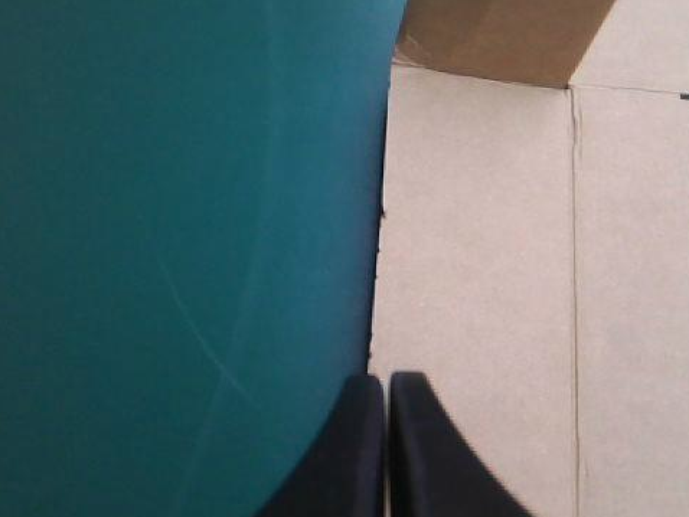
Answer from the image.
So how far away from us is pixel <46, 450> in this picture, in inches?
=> 13.4 inches from the camera.
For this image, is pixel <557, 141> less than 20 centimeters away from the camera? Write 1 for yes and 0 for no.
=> 0
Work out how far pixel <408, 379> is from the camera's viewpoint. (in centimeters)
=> Its depth is about 11.3 centimeters.
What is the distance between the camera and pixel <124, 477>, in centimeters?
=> It's roughly 33.6 centimeters from the lens.
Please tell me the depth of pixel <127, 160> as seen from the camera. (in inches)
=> Estimated at 14.8 inches.
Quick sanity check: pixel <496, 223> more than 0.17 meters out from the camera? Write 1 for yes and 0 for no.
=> 1
